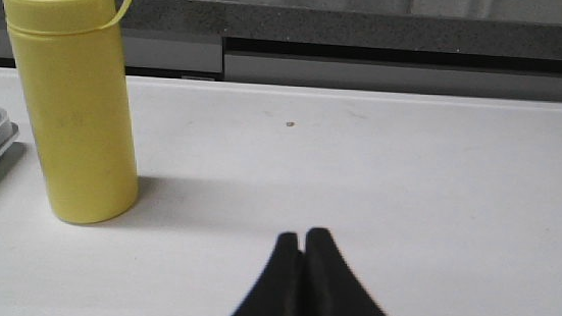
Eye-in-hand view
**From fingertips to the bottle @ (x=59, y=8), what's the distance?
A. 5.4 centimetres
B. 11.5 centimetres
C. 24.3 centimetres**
C.

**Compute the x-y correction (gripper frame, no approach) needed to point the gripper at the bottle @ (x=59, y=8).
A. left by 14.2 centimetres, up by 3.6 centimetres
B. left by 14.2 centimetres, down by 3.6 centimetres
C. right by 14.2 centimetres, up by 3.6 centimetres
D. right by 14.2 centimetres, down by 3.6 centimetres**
A.

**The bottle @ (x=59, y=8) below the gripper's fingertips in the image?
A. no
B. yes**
A.

